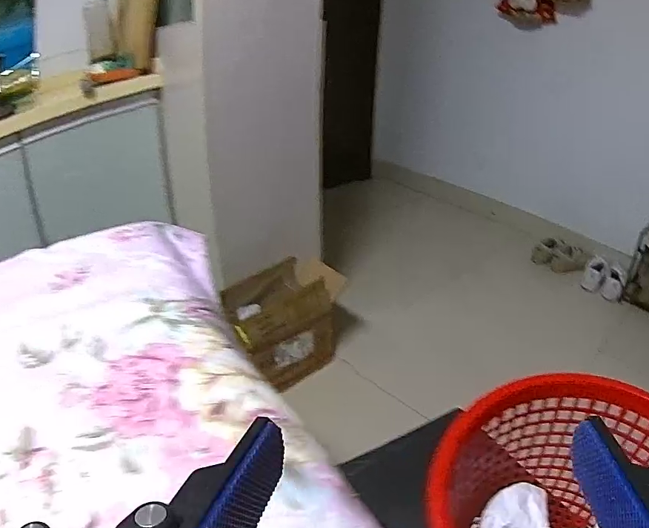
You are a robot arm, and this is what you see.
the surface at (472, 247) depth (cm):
182.4
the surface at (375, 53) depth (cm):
223.4
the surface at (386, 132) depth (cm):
242.3
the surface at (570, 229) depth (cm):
178.0
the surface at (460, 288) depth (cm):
155.6
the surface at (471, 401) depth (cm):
110.3
